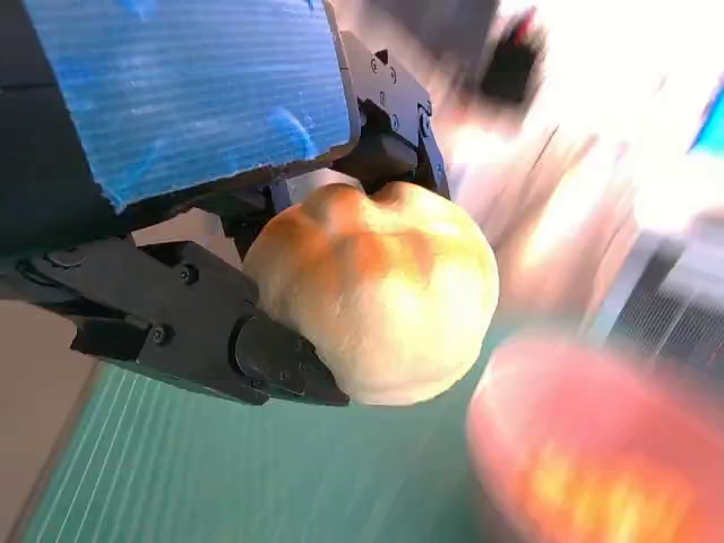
Prompt: Tell me the distance between the camera and the spot at x=242, y=493. I need it in cm.
Response: Approximately 31.0 cm

Prompt: Tell me the distance between the camera and the spot at x=139, y=407. I need it in cm.
Response: Approximately 36.0 cm

Prompt: Can you measure the spot at x=194, y=475 to the spot at x=139, y=407 in cm?
Response: Approximately 8.4 cm

Prompt: depth of the spot at x=252, y=526
I need it in cm.
Response: Approximately 29.0 cm

Prompt: What's the range from the camera to the spot at x=194, y=475 in cm?
Response: Approximately 31.5 cm

Prompt: Say how far the spot at x=243, y=490 is from the spot at x=470, y=481. I need it in cm.
Response: Approximately 17.7 cm

